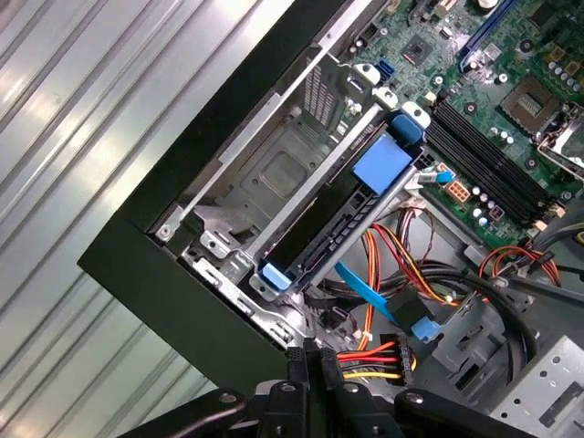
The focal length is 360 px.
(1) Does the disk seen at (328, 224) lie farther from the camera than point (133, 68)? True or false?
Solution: false
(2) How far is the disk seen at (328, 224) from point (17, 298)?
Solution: 35.0cm
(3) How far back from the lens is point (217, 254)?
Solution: 19.4cm
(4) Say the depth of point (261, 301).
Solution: 19.9cm
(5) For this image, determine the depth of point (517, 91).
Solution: 32.3cm
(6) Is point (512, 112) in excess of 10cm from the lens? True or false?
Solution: true
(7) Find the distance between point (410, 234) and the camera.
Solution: 34.2cm
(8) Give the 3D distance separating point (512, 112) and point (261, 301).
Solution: 28.9cm
